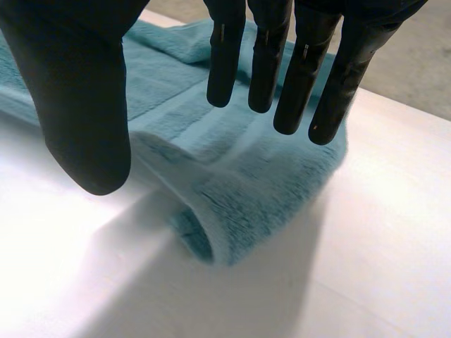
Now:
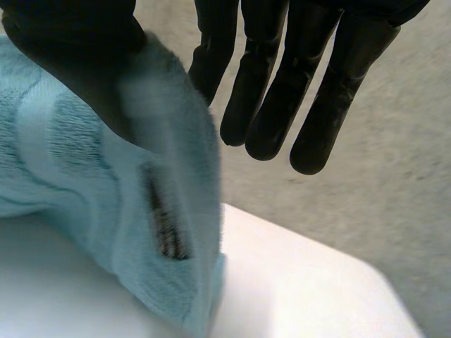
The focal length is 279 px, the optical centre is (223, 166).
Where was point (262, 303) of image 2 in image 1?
[418, 175]
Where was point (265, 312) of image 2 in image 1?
[423, 182]
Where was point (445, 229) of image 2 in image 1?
out of view
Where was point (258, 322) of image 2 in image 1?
[417, 189]
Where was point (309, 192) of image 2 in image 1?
out of view
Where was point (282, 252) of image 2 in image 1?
[429, 133]
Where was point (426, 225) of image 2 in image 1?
out of view
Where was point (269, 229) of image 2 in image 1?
[408, 112]
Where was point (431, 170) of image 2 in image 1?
out of view
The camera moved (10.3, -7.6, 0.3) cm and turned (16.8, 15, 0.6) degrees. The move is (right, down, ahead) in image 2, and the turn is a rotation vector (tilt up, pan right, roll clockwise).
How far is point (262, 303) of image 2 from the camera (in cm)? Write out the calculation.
Same point in image 1: (418, 175)
Lens distortion: small
Corrected for the turn = (418, 175) rotated by (-16.8, -15, -0.6) degrees = (331, 252)
Parallax in x = 331 - 262 = 69 px
Pixels from centre = 331 - 223 = 108 px
Depth = (focal length * move right - pixels from centre * move ahead) / parallax = (279 * 10.3 - 108 * 0.3) / 69 = (2873.7 - 32.4) / 69 = 2841.3 / 69 = 41.2 cm
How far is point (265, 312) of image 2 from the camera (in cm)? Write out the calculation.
Same point in image 1: (423, 182)
Lens distortion: small
Corrected for the turn = (423, 182) rotated by (-16.8, -15, -0.6) degrees = (336, 258)
Parallax in x = 336 - 265 = 71 px
Pixels from centre = 336 - 223 = 113 px
Depth = (focal length * move right - pixels from centre * move ahead) / parallax = (279 * 10.3 - 113 * 0.3) / 71 = (2873.7 - 33.9) / 71 = 2839.8 / 71 = 40.0 cm
